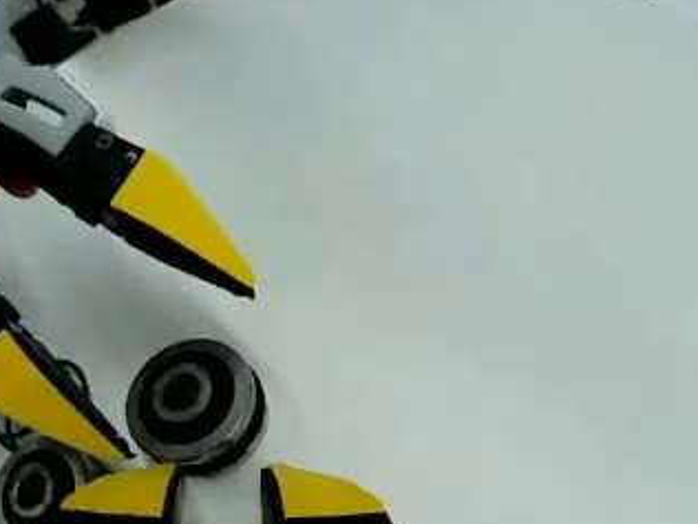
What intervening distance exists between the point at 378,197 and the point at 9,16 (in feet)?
11.73

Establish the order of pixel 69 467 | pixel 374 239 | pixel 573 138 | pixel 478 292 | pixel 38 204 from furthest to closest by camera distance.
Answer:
pixel 38 204 → pixel 573 138 → pixel 374 239 → pixel 478 292 → pixel 69 467

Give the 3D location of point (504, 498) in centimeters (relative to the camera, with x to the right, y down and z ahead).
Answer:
(4.8, 6.6, 11.7)

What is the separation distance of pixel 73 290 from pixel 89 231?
41 mm

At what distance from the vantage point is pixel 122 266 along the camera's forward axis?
0.20 metres

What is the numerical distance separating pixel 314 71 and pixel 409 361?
0.679 feet

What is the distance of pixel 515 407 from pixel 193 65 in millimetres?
329

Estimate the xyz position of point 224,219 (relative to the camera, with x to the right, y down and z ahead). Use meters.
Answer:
(-0.056, -0.019, 0.206)

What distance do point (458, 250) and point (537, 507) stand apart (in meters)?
0.10

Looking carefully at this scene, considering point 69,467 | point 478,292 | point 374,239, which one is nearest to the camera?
point 69,467

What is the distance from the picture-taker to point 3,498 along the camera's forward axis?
0.11 m

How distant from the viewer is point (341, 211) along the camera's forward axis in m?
0.20

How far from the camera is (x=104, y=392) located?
15.4cm

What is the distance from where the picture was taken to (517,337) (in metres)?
0.15

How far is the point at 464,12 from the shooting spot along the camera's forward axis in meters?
0.31

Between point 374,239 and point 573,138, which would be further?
point 573,138

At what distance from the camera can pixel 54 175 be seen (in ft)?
0.38

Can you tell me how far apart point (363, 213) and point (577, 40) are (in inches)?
8.30

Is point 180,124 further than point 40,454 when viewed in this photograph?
Yes

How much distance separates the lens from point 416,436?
0.13 metres

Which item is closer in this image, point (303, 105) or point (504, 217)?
point (504, 217)

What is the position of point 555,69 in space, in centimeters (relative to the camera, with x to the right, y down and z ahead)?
(13.1, -10.9, 24.6)

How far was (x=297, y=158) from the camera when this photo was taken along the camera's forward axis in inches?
8.94
